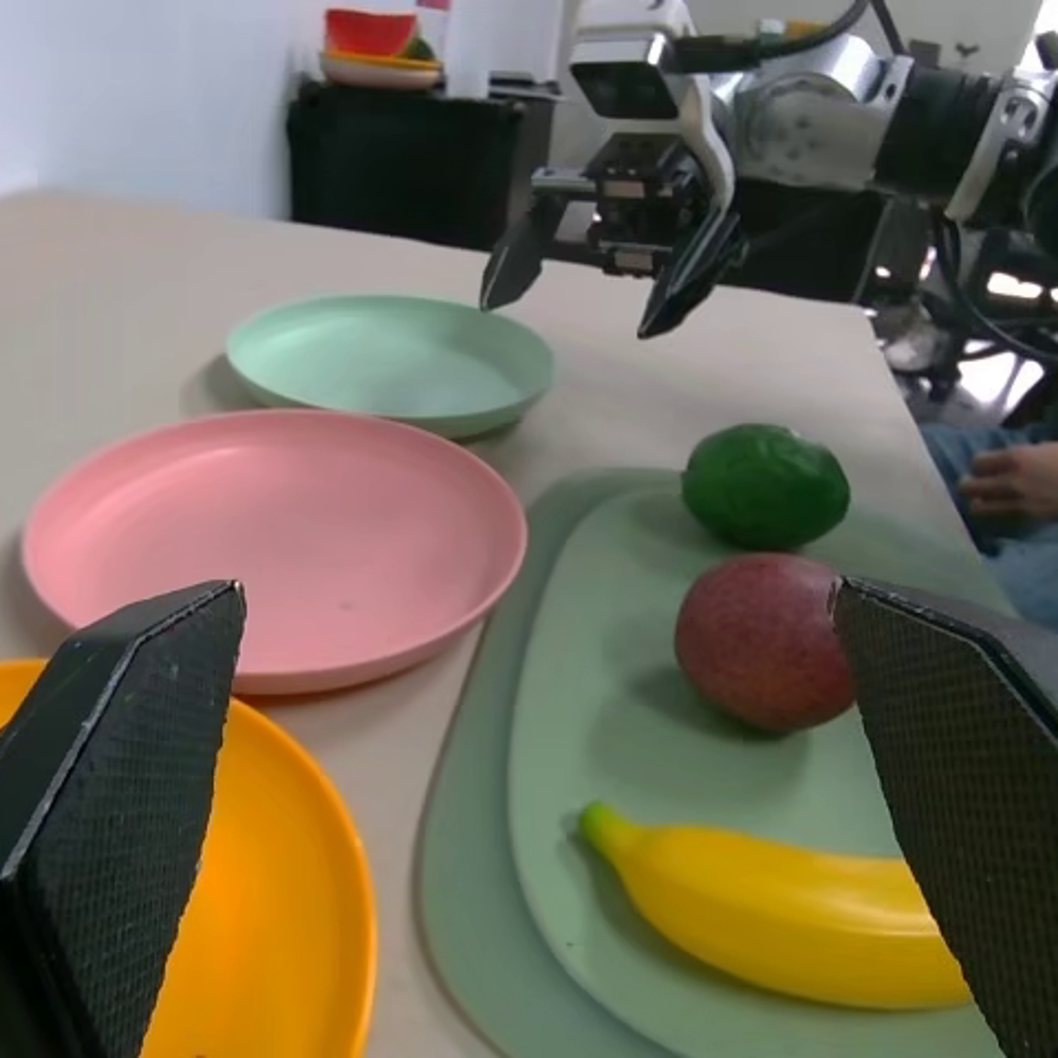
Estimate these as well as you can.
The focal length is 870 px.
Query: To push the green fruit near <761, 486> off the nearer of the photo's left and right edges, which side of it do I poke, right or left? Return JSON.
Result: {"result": "left"}
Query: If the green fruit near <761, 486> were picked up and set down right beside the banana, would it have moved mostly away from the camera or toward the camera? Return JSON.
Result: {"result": "toward the camera"}
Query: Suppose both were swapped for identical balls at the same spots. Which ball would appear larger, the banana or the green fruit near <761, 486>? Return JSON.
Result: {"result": "the banana"}
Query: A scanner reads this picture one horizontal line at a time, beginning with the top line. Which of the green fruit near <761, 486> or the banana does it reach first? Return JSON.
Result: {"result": "the green fruit"}
